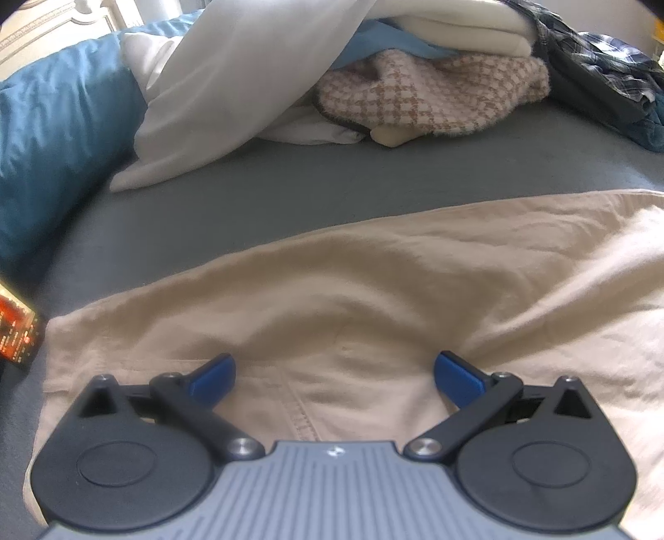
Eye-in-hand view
measured depth of the spot at (552, 239): 13.9 cm
camera-to-spot at (538, 143) distance: 20.1 cm
measured distance the spot at (138, 101) to the spot at (435, 384): 48.0 cm
viewer distance to the spot at (235, 202): 23.3 cm
range offset the spot at (466, 72) behind the spot at (113, 452): 16.3 cm
the spot at (138, 101) z distance from camera: 31.9 cm
the spot at (435, 384) depth: 12.2 cm
